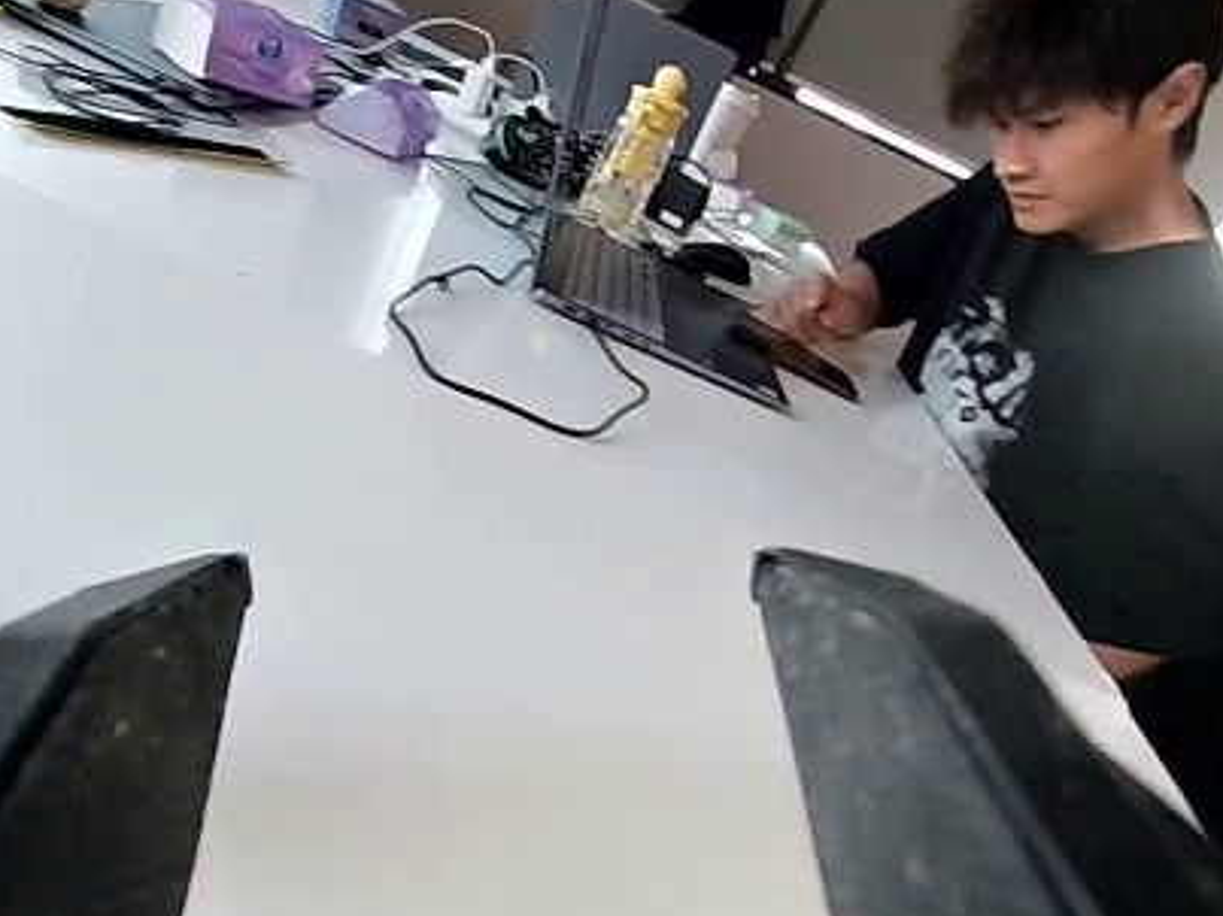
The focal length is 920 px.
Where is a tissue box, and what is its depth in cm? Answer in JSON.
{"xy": [232, 43], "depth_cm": 75.8}
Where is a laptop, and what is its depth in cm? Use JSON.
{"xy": [608, 286], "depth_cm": 77.8}
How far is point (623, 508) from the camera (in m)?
0.482
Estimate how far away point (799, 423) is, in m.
0.758
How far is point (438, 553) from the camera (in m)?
0.380
